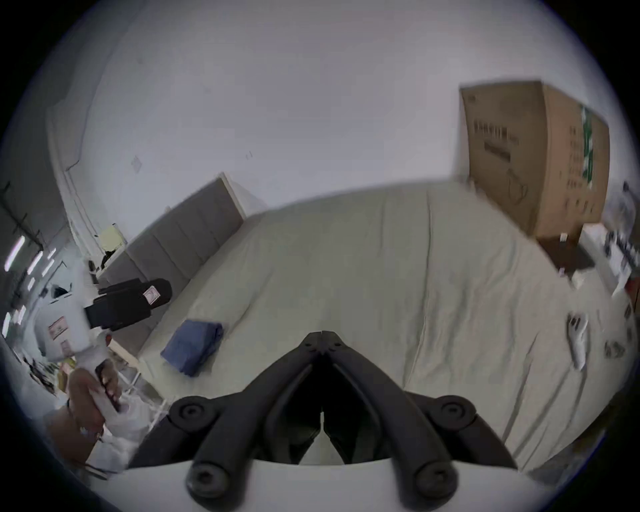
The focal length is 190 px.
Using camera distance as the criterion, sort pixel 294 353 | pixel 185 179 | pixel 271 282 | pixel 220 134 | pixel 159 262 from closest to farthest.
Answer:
pixel 294 353, pixel 271 282, pixel 159 262, pixel 220 134, pixel 185 179

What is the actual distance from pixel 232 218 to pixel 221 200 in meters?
0.148

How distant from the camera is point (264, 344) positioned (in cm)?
42.5

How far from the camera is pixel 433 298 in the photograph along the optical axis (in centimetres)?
37.6

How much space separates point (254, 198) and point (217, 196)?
26.0cm

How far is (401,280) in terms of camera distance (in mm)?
449

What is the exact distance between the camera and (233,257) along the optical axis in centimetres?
86.0

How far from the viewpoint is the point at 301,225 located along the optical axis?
0.880 m

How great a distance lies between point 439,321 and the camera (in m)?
0.330

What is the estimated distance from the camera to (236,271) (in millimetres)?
745

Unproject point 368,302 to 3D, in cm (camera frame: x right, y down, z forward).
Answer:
(11.7, 10.9, 43.4)

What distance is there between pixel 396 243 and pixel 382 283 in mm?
168

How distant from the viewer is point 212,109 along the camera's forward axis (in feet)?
2.745

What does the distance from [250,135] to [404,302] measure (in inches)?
45.90

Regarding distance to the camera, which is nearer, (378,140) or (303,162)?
(378,140)

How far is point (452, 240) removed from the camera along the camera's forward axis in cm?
48.6

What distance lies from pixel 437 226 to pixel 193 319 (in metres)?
0.936

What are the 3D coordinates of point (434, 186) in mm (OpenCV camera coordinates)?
(568, -349, 790)

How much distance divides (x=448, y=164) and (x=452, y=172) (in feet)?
0.166

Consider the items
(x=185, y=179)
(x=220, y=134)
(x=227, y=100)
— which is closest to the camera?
(x=227, y=100)

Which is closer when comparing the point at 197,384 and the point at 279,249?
the point at 197,384

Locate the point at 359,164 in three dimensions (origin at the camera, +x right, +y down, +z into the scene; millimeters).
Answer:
(215, -500, 945)

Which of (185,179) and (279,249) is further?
(185,179)
